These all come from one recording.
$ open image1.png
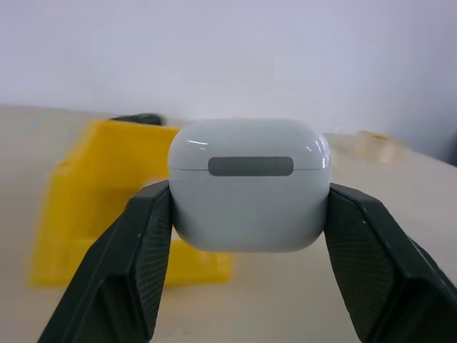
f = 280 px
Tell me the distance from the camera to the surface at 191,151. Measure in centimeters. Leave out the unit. 8.6
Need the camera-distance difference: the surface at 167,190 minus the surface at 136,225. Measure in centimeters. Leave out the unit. 2.5
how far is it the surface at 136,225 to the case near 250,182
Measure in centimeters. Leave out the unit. 3.5
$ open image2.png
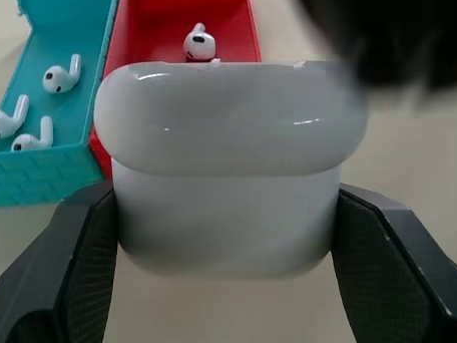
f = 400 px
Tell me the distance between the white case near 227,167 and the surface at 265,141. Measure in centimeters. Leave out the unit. 0.9
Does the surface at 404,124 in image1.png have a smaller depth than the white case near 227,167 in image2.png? No.
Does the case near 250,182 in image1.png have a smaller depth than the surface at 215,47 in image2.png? Yes.
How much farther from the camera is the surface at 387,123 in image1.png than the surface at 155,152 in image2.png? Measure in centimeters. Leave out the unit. 81.1
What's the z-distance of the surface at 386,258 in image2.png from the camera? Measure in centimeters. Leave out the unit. 7.1
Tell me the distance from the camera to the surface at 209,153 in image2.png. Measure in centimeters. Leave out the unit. 7.5
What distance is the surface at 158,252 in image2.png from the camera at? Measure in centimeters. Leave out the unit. 8.7
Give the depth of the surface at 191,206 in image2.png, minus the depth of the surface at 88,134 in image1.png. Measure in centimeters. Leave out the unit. -17.7
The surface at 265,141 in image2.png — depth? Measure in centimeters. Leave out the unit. 7.5
